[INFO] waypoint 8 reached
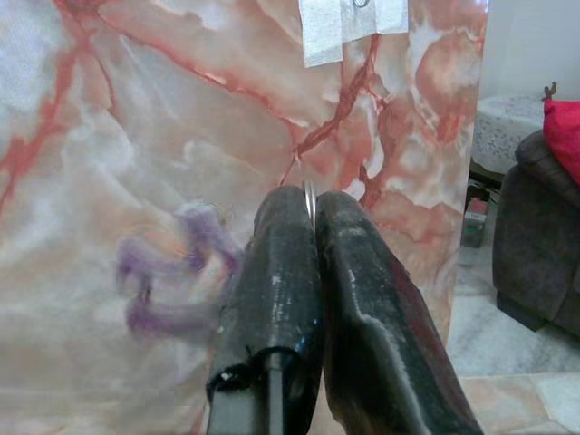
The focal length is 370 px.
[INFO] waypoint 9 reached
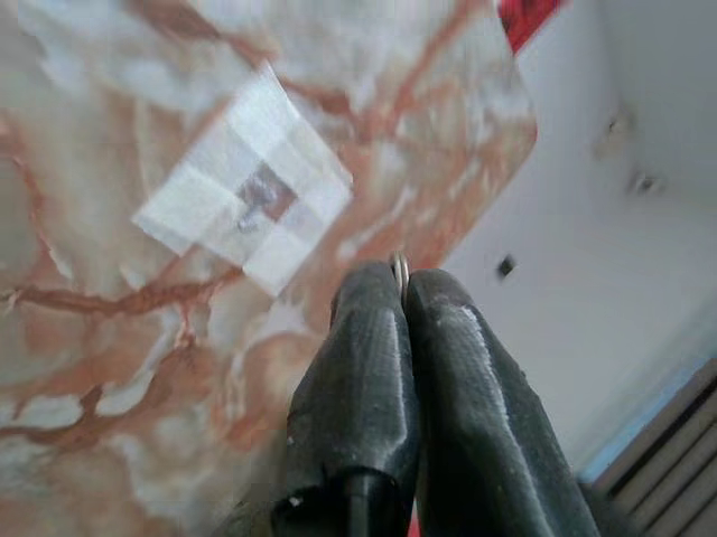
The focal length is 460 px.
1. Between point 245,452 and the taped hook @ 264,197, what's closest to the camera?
The taped hook @ 264,197.
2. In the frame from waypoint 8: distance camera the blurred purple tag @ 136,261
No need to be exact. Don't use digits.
Two hundred seventeen millimetres.
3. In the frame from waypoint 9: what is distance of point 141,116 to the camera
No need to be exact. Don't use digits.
Two hundred two millimetres.
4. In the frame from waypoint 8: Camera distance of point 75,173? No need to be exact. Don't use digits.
One hundred eighty-four millimetres.
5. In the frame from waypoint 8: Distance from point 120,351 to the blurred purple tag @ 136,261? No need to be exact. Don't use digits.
Sixty-six millimetres.
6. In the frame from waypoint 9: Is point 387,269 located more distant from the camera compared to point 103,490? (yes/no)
No.
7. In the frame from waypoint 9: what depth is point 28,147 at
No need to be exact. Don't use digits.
One hundred eighty-three millimetres.
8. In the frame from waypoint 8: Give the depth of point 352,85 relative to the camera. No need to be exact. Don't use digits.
Two hundred sixty-one millimetres.
